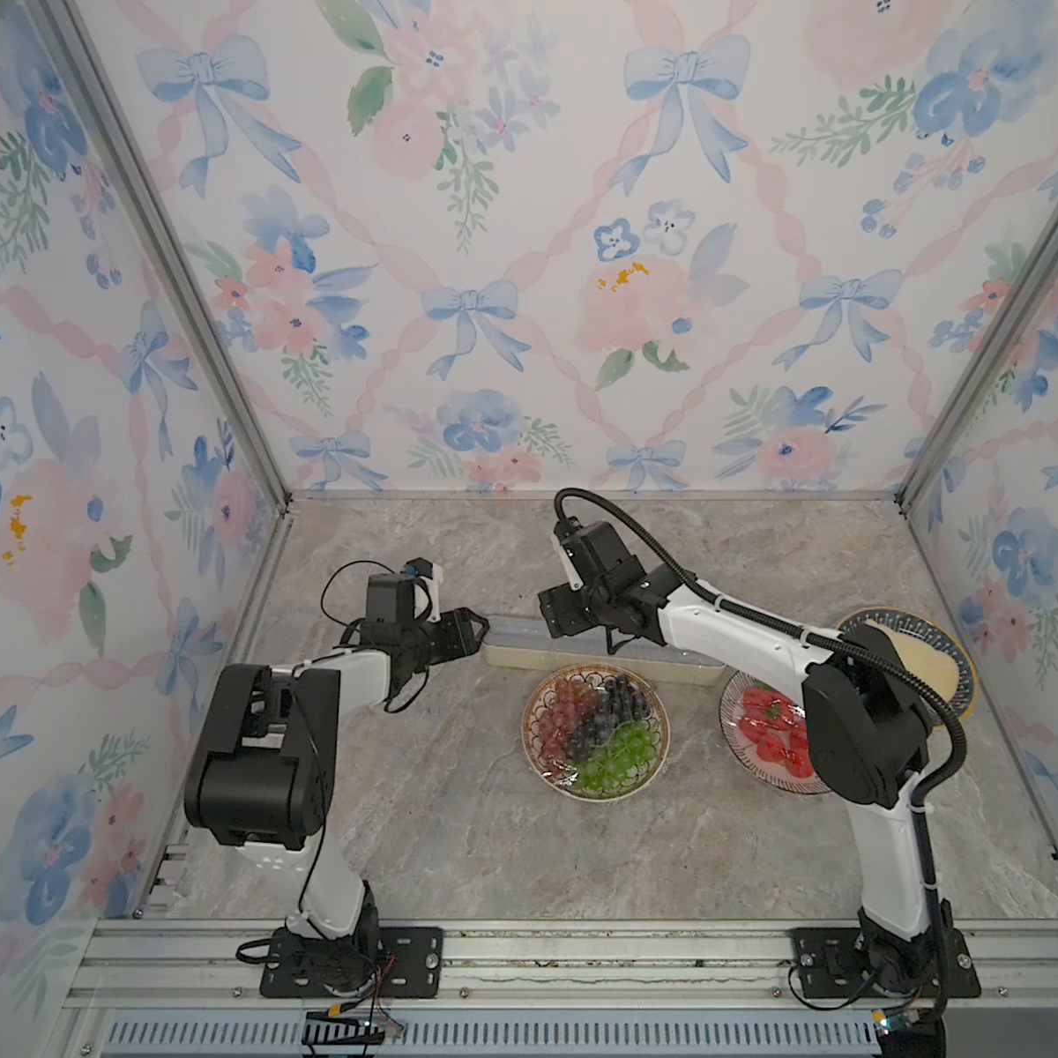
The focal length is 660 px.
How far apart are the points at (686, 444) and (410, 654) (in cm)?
66.3
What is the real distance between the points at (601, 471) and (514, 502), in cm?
17.4
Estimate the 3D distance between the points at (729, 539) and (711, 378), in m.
0.283
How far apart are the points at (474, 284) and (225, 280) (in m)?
0.358
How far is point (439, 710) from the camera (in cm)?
96.5
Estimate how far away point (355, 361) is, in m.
1.056
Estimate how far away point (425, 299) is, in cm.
97.7
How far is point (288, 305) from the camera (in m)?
0.979
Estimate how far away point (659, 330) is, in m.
1.022
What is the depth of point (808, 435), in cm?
117.6
